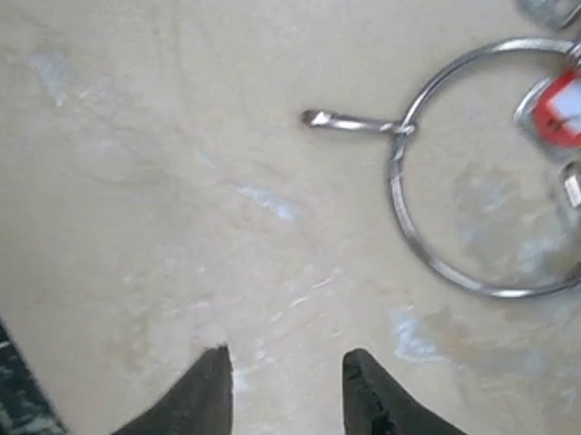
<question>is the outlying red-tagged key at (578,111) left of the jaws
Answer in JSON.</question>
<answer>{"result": false}</answer>
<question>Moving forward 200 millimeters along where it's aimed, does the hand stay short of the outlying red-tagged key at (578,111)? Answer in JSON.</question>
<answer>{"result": false}</answer>
